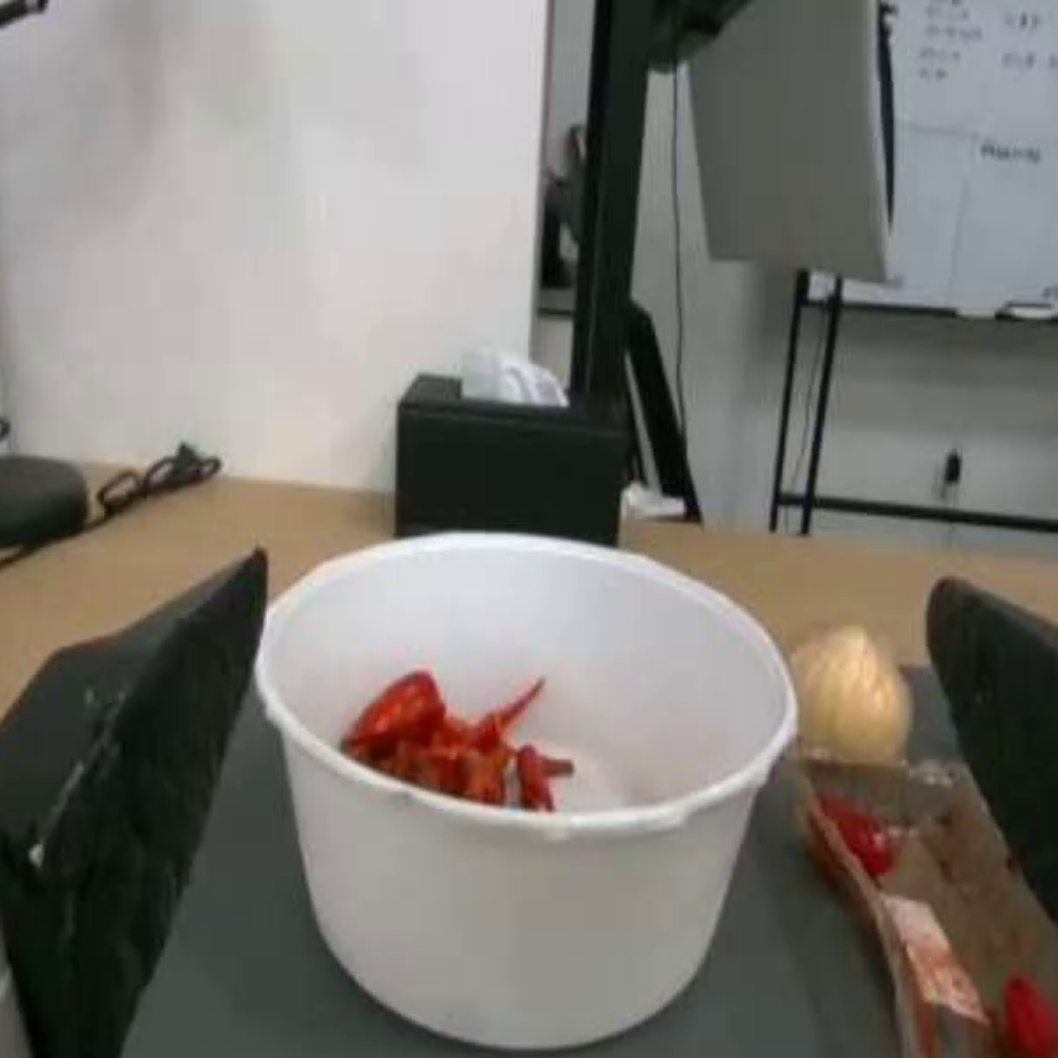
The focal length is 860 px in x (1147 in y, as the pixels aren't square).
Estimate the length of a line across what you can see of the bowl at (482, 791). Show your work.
Physical size: about 21.6 cm
Edge pixels: (395, 1011), (582, 544)
Apparent size = sqrt((582 - 395)^2 + (1011 - 544)^2) = 503 px
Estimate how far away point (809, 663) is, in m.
0.50
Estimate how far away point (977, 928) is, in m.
0.39
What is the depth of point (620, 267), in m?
0.93
